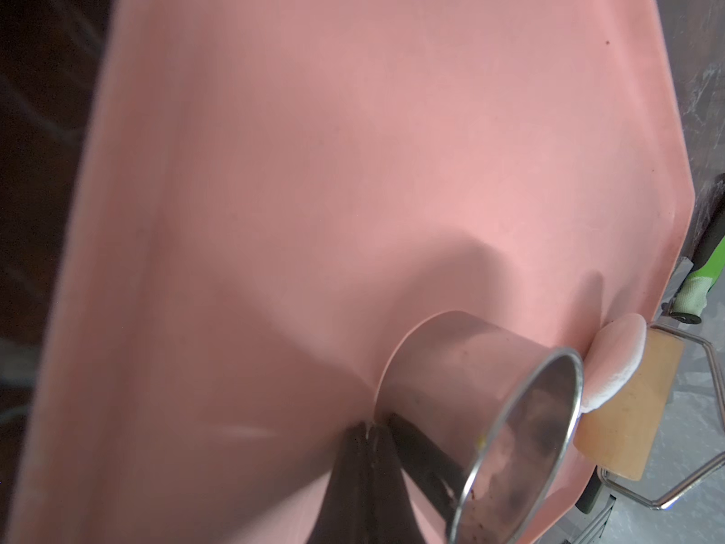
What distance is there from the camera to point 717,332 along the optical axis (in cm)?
51.8

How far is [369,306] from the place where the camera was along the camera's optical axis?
85 mm

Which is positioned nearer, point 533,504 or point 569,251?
point 533,504

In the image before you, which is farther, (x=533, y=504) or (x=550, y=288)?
(x=550, y=288)

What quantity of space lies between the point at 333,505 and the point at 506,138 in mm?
106

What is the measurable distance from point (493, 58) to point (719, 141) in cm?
41.9

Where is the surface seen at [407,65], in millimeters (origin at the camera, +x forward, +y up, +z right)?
(70, 45, 10)

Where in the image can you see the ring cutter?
[474, 391]

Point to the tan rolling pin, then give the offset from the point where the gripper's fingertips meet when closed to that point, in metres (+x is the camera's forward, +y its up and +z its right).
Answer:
(625, 405), offset (0.111, -0.035, 0.179)

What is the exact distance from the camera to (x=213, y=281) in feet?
0.200

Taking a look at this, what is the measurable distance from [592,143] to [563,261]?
0.051 m

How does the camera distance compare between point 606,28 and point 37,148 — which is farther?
point 606,28

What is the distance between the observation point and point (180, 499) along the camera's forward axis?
6.9cm

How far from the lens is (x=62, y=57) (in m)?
0.042

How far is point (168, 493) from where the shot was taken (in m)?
0.067

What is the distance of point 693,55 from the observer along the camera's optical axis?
0.198m

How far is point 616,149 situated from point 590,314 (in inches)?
3.81

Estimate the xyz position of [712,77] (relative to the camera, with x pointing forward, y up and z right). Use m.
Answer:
(0.239, 0.145, 0.280)

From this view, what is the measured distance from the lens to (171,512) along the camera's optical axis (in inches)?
2.69
